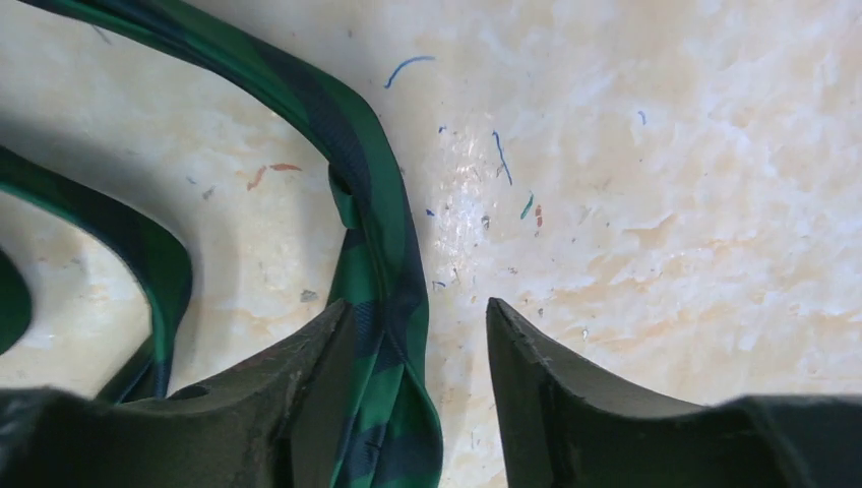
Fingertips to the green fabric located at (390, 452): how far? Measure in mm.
99 millimetres
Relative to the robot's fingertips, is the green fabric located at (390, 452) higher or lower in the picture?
lower
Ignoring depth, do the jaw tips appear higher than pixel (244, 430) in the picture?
yes
